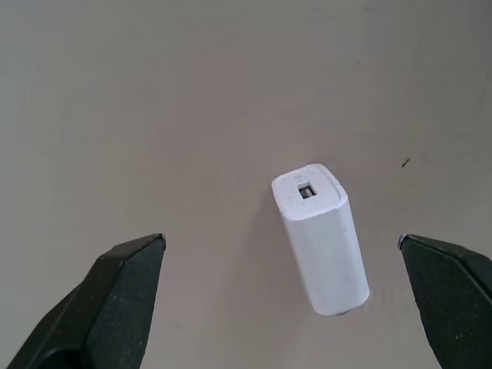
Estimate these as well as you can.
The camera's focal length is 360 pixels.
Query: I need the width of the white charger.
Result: 0.022 m.
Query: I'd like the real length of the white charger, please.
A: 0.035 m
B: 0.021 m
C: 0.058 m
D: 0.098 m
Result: C
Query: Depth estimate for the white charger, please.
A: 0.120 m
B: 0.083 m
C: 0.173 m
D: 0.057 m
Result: A
